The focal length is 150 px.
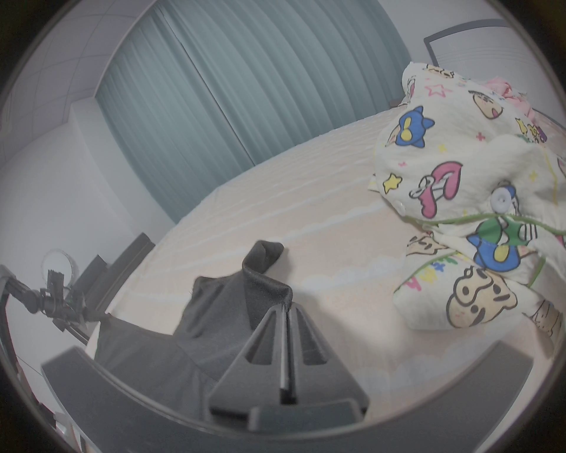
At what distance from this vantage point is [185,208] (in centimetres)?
189.2

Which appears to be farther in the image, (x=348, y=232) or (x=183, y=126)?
(x=183, y=126)

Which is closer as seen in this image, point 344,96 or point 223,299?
point 223,299

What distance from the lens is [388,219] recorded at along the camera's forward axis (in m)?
0.133

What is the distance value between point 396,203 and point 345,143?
0.414 meters

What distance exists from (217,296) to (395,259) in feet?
0.563

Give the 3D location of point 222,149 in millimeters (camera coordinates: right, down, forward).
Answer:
(-590, -756, 1350)

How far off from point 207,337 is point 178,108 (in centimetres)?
190.2

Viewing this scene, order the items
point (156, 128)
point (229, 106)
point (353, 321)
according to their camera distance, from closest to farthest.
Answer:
point (353, 321) < point (229, 106) < point (156, 128)

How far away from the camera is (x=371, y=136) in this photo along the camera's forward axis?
1.241ft

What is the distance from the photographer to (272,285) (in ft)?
0.348

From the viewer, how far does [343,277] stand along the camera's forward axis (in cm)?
11.4

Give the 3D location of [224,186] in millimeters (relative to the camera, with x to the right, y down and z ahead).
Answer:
(-434, -300, 1080)

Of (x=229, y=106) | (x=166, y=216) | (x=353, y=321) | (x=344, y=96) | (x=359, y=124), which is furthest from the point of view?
(x=166, y=216)

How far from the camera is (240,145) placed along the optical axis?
1.307 metres

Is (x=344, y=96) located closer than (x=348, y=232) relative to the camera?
No

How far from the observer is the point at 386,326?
7.2 cm

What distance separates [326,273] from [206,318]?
125 mm

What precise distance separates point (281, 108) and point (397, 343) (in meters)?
1.447

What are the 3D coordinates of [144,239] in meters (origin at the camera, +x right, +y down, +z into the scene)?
(-1.773, 0.168, 1.544)

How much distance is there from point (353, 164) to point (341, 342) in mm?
293

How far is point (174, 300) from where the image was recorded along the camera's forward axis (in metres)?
0.200

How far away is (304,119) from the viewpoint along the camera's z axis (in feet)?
3.593
